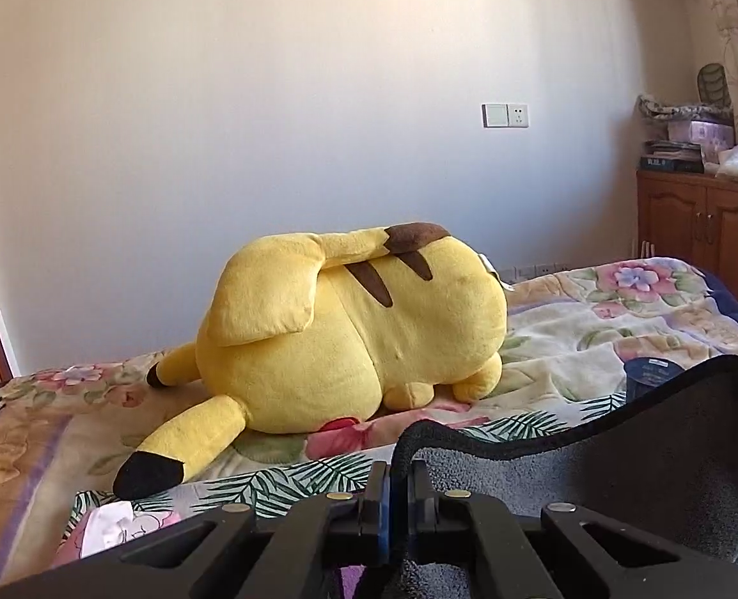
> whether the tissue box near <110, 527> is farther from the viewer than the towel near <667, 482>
yes
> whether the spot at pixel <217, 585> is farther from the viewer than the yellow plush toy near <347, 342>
no
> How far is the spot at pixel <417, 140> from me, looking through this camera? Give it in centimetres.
Somewhere near 148.9 centimetres.
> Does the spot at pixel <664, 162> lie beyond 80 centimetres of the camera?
yes
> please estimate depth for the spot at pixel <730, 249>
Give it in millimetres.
Looks like 1204 millimetres.
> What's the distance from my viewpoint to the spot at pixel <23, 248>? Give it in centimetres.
Roughly 133.5 centimetres from the viewpoint.
